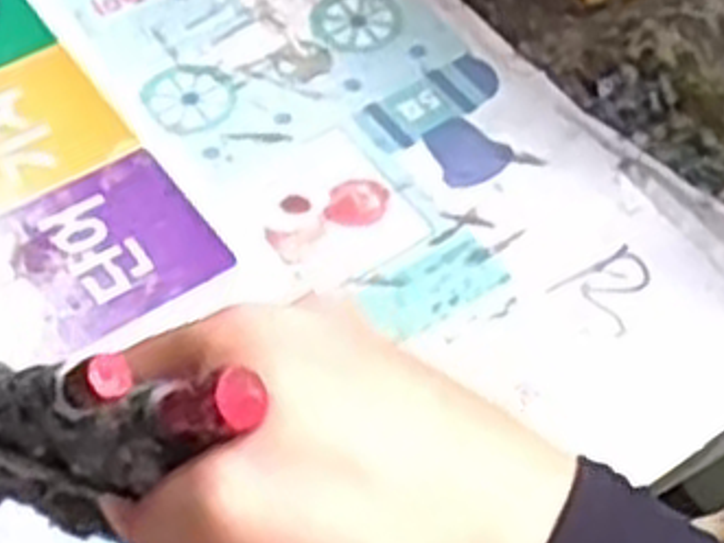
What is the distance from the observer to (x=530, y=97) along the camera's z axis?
598mm

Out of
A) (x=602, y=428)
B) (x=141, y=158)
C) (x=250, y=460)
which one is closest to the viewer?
(x=250, y=460)

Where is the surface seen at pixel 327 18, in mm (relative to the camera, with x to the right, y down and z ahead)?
(-16, -112, 635)

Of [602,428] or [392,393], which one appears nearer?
[392,393]

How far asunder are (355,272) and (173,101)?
0.115 m

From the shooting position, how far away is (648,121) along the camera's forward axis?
1.965ft

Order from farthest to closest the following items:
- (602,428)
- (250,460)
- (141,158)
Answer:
(141,158) > (602,428) > (250,460)

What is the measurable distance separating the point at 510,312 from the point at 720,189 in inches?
4.36

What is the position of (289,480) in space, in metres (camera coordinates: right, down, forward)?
(-0.016, 0.047, 0.328)

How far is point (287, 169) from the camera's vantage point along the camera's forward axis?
0.581m

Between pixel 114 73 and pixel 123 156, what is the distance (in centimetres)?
4.6

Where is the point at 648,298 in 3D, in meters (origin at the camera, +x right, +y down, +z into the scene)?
(0.109, 0.011, 0.539)

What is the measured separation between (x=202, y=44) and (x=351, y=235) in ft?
0.402

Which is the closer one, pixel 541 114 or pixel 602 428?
pixel 602 428

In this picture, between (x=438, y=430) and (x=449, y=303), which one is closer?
(x=438, y=430)

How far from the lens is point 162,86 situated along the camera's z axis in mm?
607

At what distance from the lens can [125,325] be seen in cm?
53.6

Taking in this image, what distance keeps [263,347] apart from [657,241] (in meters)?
0.245

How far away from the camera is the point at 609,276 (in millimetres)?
545

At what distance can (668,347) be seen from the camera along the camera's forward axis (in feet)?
1.730

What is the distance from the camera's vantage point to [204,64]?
0.616 m

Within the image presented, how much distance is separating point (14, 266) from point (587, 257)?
0.709 feet

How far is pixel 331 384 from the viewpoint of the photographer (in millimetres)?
349
